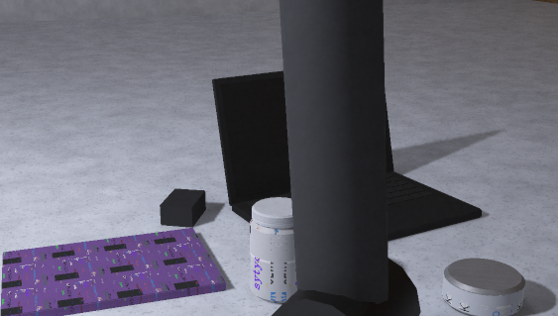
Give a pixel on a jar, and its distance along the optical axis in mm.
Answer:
(273, 250), 770 mm

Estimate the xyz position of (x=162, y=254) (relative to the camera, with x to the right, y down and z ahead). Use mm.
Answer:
(-147, 121, 891)

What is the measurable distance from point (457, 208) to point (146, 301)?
48.3cm

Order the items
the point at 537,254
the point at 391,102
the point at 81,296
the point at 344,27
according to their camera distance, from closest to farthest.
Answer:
the point at 344,27
the point at 81,296
the point at 537,254
the point at 391,102

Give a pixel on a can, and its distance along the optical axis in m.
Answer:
[483, 288], 0.760 m

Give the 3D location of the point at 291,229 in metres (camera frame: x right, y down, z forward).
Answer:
(0.014, 0.077, 0.769)

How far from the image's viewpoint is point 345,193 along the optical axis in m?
0.502

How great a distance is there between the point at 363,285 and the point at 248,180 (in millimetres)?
557

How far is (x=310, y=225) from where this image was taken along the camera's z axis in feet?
1.695

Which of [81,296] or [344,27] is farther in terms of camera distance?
[81,296]

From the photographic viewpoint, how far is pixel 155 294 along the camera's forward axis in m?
0.793

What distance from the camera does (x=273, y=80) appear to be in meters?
1.086

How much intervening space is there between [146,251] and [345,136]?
1.575 feet

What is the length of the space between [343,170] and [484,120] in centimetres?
114.1

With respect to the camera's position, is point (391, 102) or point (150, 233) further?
point (391, 102)

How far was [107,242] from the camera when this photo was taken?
36.39 inches

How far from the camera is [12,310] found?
2.468 feet

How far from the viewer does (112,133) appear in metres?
1.470

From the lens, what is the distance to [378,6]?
0.484 meters

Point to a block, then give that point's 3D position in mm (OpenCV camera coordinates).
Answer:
(182, 208), at (-134, 71, 992)
